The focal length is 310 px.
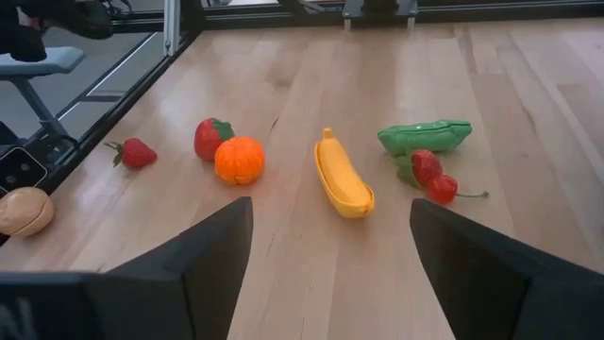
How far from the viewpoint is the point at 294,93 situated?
1.433 ft

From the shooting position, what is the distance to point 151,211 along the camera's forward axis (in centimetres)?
31.4

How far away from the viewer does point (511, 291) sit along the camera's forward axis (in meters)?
0.06

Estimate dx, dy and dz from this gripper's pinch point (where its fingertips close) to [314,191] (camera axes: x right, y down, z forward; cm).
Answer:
(0.2, 0.4, 19.9)

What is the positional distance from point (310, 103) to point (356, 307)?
26.9 cm

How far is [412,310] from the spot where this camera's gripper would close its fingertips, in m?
0.16

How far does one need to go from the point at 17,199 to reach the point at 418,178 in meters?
0.38

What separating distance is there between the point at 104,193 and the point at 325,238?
0.25 metres

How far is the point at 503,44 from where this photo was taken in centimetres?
46.1

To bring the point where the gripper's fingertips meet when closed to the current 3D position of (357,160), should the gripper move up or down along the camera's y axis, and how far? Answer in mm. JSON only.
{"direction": "up", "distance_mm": 28}

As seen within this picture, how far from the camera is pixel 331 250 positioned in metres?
0.26

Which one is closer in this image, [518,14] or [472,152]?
[472,152]

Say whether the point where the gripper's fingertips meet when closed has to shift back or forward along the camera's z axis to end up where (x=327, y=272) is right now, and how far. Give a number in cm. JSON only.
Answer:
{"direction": "forward", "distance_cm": 13.9}

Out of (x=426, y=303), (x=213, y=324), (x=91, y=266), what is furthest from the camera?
(x=91, y=266)

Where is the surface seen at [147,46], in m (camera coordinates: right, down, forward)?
(-0.310, -0.246, 0.613)

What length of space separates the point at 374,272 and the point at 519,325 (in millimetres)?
190

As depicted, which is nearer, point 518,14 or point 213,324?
point 213,324

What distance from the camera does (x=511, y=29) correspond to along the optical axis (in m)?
0.49

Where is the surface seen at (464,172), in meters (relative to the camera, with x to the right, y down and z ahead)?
(0.161, 0.003, 0.302)

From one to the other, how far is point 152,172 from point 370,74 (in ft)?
1.05

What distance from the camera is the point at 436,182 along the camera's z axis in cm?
27.3

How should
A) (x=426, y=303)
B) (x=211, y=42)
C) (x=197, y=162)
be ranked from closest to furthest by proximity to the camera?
(x=426, y=303) < (x=197, y=162) < (x=211, y=42)

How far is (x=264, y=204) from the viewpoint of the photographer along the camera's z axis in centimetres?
30.3

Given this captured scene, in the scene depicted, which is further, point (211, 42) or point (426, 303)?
point (211, 42)

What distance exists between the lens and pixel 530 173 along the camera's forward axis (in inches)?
11.48

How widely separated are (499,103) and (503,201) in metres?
0.15

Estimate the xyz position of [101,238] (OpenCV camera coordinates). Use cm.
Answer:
(-19.5, 6.8, 29.6)
